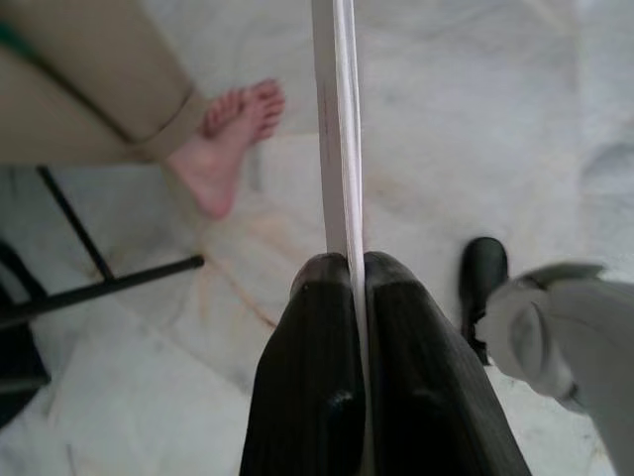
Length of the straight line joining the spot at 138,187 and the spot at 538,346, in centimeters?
78.2
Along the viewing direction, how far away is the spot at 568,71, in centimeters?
62.1
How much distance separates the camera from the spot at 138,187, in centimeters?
83.6
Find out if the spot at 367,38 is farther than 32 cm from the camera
Yes
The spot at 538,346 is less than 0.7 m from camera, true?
Yes
